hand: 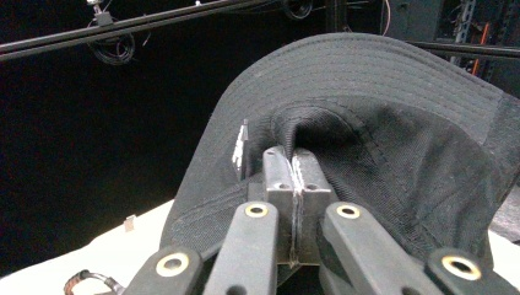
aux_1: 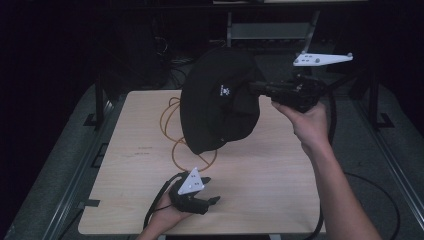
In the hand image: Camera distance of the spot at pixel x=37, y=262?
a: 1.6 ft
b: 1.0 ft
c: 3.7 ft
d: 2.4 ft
c: 3.7 ft
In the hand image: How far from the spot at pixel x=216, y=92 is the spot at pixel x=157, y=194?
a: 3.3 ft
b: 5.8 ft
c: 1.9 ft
c: 1.9 ft
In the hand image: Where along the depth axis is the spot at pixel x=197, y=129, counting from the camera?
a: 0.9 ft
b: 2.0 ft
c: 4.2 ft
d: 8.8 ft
c: 4.2 ft
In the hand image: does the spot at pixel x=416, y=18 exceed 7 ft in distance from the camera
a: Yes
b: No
b: No
